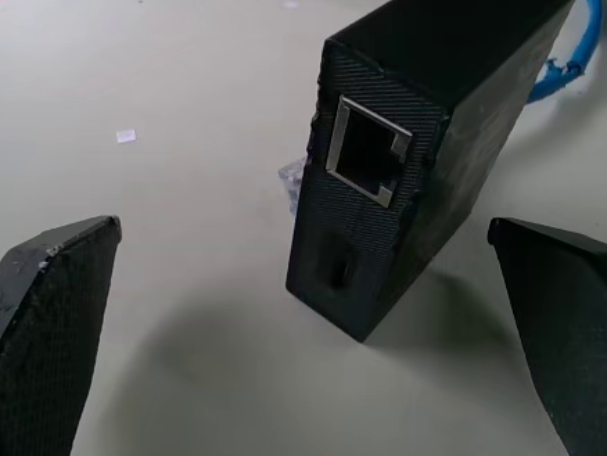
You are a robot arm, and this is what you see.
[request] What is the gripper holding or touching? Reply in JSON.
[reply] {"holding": null, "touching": null}
[request] Find the depth of the spot at pixel (397, 129). (in m) No need to be exact. Return JSON.
[reply] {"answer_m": 0.08}
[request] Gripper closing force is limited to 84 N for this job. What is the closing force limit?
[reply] 84 N
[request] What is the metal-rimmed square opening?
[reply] It looks like an Ethernet-style network port.
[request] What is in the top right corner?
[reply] It is a bright blue, cord-like object, possibly a cable.
[request] Work out how far the spot at pixel (560, 449) is from the camera's viewpoint. (in m) No need to be exact. Return JSON.
[reply] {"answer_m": 0.09}
[request] Give me the depth of the spot at pixel (557, 143). (in m) No need to be exact. Return JSON.
[reply] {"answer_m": 0.15}
